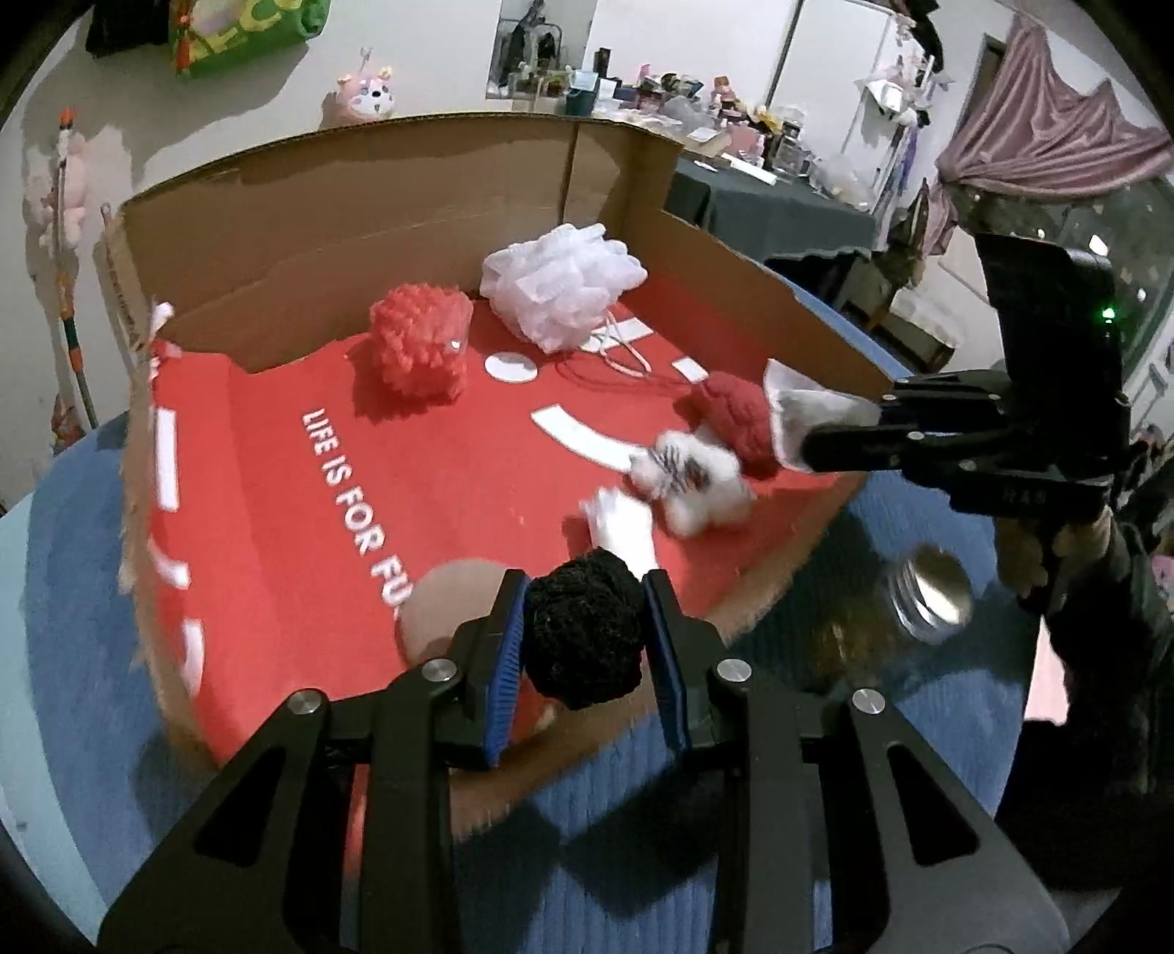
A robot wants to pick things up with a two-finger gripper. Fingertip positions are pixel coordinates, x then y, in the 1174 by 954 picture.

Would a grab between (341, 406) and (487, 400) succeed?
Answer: No

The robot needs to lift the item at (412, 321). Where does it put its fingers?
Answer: [[352, 360], [491, 348]]

